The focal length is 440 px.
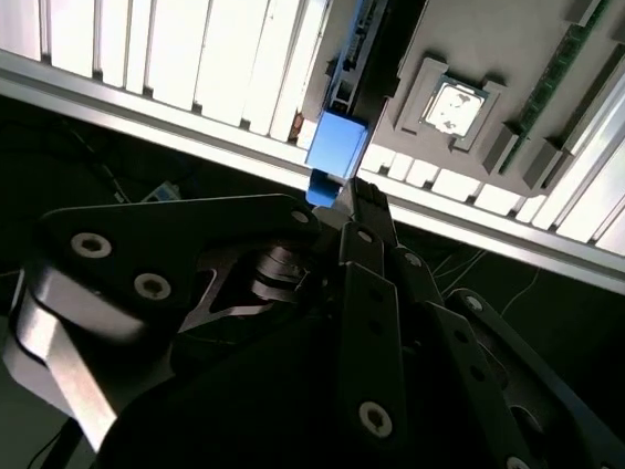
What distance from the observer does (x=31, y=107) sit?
1.248 meters

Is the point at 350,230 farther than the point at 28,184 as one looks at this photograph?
No

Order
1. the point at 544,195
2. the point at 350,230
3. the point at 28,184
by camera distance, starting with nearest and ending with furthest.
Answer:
the point at 350,230 < the point at 544,195 < the point at 28,184

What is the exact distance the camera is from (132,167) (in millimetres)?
1314

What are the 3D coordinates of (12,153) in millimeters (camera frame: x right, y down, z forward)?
(-901, -244, 1330)

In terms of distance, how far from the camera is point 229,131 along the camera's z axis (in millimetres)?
358

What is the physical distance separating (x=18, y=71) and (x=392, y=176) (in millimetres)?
308

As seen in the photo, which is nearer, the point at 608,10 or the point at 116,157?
the point at 608,10

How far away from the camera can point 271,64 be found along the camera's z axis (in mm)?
327

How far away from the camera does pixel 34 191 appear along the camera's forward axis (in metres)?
1.389

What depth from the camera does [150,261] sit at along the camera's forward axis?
0.257 feet

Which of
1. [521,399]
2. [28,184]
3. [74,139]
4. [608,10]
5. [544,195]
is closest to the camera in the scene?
[521,399]

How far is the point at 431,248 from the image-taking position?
1.390 m

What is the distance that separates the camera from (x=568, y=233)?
37.6 cm

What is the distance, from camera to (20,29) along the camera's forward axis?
330mm

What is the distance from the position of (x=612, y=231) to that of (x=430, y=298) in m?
0.346

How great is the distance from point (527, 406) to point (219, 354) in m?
0.071

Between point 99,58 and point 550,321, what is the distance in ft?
5.191

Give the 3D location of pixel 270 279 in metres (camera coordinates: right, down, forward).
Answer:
(-0.011, 0.011, 0.112)

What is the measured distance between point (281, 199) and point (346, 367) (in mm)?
59

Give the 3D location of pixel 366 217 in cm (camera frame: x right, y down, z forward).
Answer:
(1.8, -0.6, 14.5)

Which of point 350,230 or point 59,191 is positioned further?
point 59,191

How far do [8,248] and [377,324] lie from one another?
1.765m
